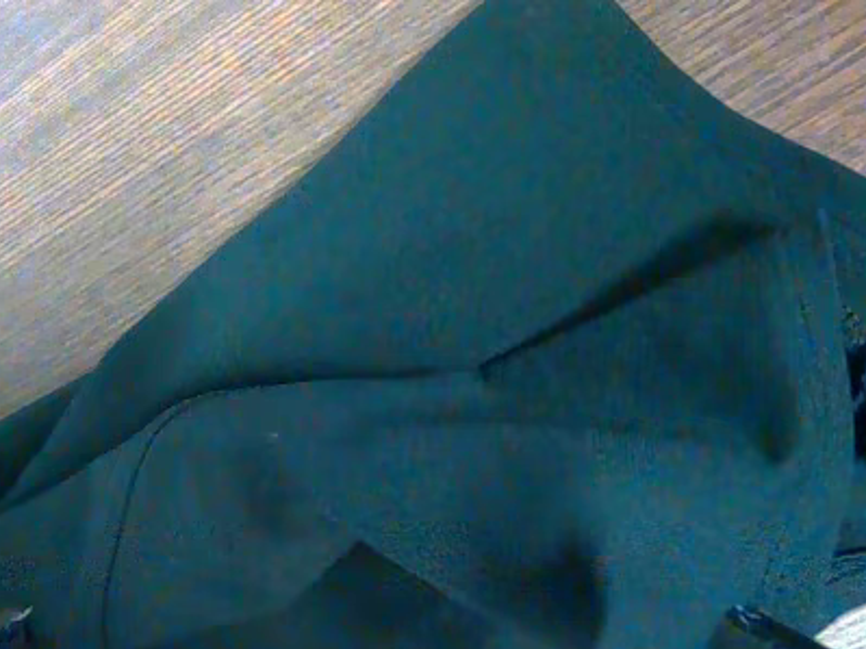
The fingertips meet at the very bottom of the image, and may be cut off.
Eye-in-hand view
1. how far left or right do the fingers have to go to be in line with the dark garment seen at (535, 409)
(in centimetres)
right by 3.7 centimeters
2. would 5 centimeters of forward travel leave the gripper short of the dark garment
yes
